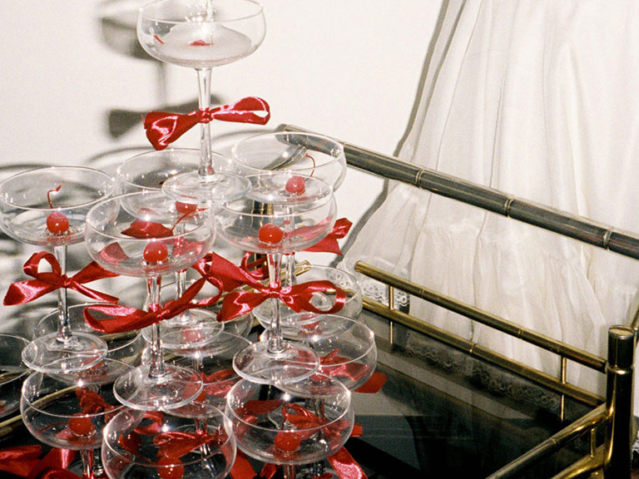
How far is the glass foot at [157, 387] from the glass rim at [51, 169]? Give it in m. about 0.22 metres
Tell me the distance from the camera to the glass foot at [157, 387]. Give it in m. about 1.18 metres
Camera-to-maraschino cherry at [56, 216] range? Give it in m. about 1.20 metres
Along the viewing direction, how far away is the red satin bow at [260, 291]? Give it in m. about 1.22 metres
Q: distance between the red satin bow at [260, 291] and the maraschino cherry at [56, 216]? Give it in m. about 0.17 metres
